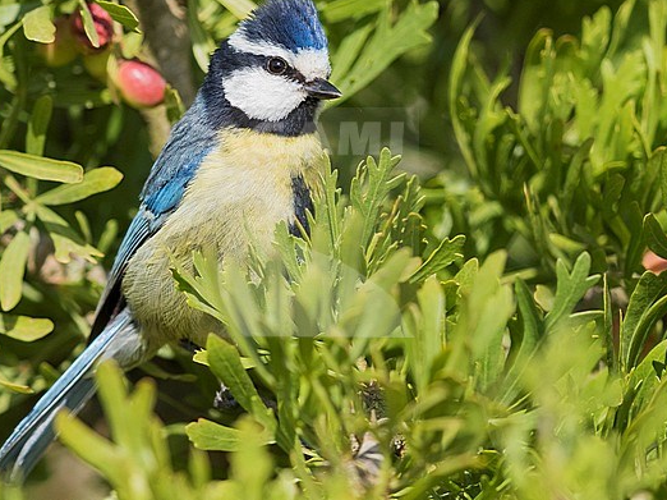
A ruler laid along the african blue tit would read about 0.123 meters.
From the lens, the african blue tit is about 0.351 meters away.
